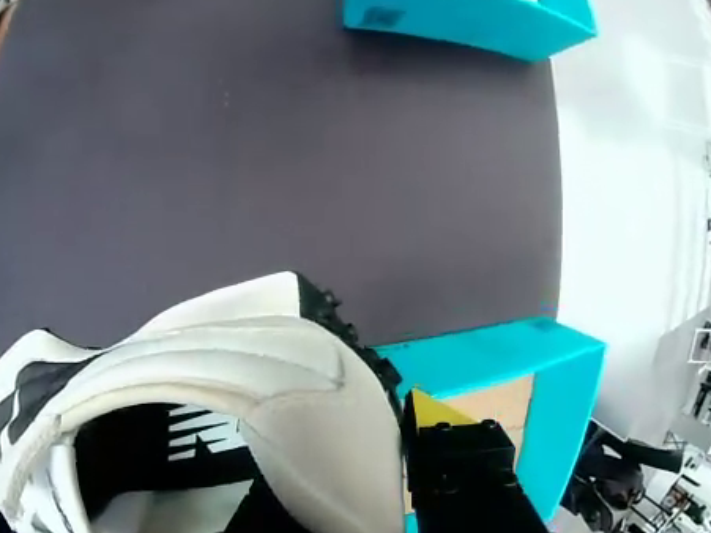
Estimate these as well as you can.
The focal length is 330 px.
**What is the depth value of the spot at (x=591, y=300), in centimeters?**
The spot at (x=591, y=300) sits about 78 centimeters away.

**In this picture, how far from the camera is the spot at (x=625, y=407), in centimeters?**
Estimated at 89 centimeters.

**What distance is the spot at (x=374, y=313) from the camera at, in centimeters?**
I'd say 40 centimeters.

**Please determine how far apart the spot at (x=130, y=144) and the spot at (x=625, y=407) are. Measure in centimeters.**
Around 160 centimeters.

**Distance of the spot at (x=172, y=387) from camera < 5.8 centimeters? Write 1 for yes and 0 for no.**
0

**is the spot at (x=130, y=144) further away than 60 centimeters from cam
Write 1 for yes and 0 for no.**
0

